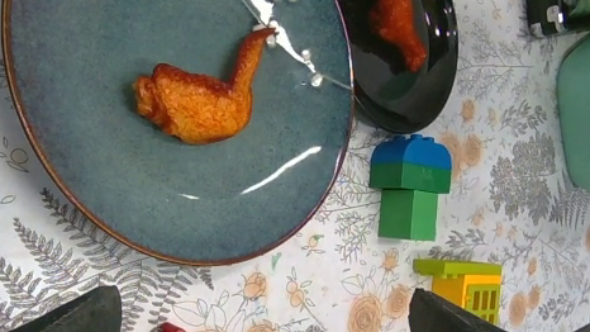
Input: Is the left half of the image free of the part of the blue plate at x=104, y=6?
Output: no
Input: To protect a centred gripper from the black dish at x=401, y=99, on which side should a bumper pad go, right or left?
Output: right
